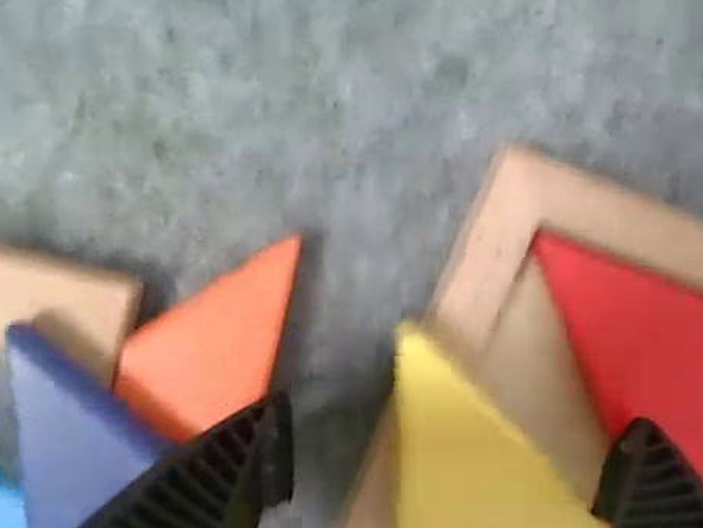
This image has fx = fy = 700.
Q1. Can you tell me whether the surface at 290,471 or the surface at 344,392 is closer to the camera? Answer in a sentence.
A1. The nearer one is the surface at 290,471.

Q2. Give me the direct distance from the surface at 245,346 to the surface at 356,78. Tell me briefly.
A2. ~53 mm

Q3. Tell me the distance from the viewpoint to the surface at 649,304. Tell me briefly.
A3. Estimated at 122 mm.

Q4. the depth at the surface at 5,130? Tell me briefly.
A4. Close to 138 mm.

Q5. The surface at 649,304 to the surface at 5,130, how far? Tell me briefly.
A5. About 125 mm, straight-line.

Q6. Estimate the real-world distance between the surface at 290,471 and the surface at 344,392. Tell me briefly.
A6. Straight line: 26 mm.

